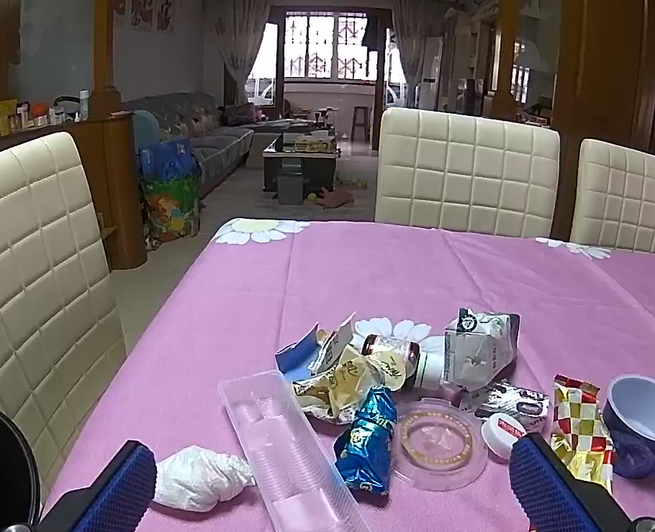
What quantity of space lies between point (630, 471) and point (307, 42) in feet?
19.733

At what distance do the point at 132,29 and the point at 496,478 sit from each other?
14.874 feet

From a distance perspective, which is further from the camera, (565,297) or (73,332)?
(73,332)

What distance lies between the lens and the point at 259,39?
5318mm

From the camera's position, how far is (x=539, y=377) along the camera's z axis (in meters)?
0.391

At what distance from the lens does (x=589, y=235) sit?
2.993 feet

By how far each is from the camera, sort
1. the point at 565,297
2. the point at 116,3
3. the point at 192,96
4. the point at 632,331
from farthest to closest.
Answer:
the point at 192,96 → the point at 116,3 → the point at 565,297 → the point at 632,331

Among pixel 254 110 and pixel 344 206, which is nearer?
pixel 344 206

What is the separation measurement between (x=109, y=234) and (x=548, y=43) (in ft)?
8.234

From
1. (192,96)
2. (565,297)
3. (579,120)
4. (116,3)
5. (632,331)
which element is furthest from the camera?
(192,96)

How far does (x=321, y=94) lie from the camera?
18.145 feet

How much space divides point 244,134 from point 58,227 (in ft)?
13.768

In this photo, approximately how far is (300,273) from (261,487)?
0.341m

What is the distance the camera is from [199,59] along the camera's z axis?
526.0 centimetres

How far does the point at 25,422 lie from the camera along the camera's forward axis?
0.473 metres

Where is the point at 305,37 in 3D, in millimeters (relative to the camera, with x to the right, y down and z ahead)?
(-294, -3057, 5335)

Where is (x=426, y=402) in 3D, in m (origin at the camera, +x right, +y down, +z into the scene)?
(0.082, 0.111, 0.347)

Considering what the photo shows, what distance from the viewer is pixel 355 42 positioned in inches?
209.89

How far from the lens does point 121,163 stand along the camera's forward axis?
2.178 m

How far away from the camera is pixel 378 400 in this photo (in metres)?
0.298

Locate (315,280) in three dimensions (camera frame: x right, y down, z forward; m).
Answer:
(-0.015, 0.018, 0.564)

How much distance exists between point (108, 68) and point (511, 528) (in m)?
2.536

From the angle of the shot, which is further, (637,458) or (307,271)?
(307,271)
